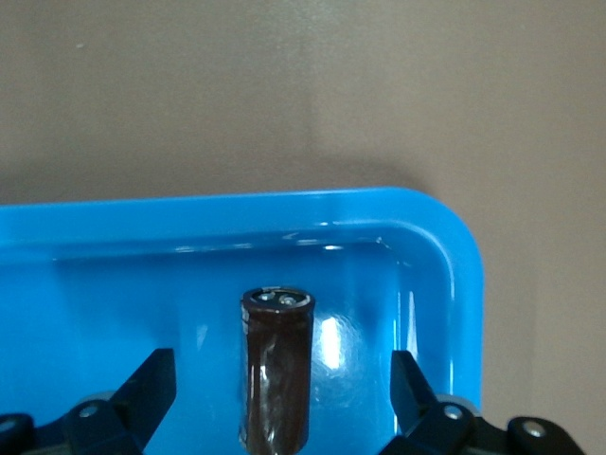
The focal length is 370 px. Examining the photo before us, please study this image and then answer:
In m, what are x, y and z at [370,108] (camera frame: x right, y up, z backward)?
(0.027, 0.052, -0.154)

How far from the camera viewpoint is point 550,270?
0.169 metres

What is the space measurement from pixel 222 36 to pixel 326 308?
12.2 cm

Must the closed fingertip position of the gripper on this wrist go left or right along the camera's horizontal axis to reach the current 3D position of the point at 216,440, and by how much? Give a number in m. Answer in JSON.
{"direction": "left", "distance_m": 0.031}

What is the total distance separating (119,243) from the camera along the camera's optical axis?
5.01 inches

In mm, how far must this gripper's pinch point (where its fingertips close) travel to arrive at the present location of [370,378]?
41

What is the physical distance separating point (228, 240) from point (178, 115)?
59 millimetres

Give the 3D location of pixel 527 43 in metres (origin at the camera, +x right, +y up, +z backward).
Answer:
(0.094, 0.080, -0.154)

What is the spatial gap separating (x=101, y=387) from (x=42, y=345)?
31mm

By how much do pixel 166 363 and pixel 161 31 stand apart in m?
0.131

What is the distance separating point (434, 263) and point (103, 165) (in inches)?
5.46

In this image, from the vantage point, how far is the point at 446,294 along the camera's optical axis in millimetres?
137

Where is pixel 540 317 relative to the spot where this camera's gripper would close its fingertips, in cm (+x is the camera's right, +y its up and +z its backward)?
(12.1, 2.2, -0.7)

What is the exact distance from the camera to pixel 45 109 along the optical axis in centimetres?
14.7

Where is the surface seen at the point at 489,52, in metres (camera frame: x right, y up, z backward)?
(0.077, 0.076, -0.154)

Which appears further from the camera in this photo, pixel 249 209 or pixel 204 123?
pixel 204 123

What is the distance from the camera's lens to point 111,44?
145mm

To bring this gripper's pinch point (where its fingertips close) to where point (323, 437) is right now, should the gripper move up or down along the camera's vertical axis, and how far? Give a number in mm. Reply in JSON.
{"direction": "down", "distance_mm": 34}

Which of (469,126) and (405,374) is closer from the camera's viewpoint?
(405,374)

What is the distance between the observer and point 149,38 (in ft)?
0.478

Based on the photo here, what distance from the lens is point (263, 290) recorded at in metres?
0.153

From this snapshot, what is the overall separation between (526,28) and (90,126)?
0.186m

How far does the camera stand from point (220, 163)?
0.154 meters

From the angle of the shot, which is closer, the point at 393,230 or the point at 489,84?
the point at 393,230

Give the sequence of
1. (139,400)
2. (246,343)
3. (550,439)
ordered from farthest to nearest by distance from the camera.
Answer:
(246,343)
(139,400)
(550,439)

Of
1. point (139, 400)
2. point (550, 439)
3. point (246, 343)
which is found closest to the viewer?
point (550, 439)

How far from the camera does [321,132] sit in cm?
15.4
